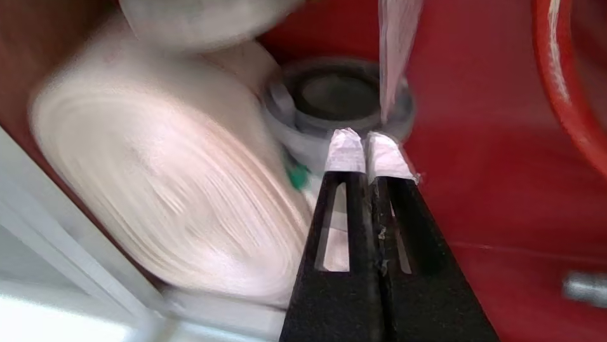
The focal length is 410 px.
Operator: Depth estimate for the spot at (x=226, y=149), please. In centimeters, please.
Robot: Approximately 27.9 cm
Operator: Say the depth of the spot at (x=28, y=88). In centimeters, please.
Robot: Approximately 31.2 cm
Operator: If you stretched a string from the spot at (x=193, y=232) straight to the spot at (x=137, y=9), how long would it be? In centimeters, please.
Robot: Approximately 20.2 cm
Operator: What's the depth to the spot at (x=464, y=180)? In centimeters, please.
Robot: Approximately 40.4 cm
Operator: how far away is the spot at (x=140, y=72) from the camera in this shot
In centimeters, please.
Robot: Approximately 26.6 cm
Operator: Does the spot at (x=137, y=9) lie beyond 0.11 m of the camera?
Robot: Yep
